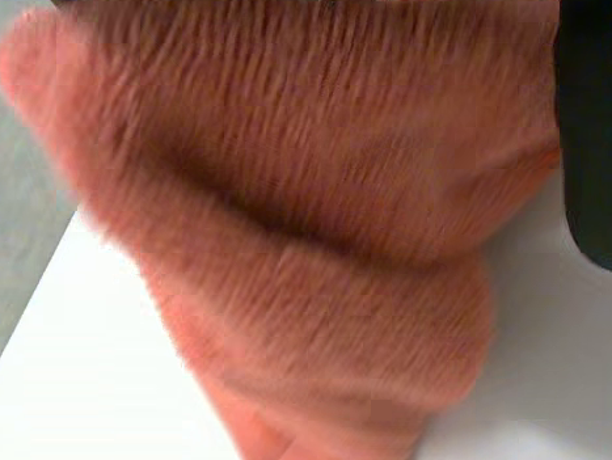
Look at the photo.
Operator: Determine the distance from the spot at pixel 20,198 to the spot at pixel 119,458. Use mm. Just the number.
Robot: 412
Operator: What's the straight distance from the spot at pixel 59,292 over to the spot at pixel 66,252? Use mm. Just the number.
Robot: 65
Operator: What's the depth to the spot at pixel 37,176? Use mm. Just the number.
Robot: 643
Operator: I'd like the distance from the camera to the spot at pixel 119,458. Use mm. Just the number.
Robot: 338
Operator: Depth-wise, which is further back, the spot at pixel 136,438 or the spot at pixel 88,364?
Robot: spot at pixel 88,364
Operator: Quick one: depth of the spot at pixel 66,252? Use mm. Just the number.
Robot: 622
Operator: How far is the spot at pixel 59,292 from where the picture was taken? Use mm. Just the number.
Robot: 574
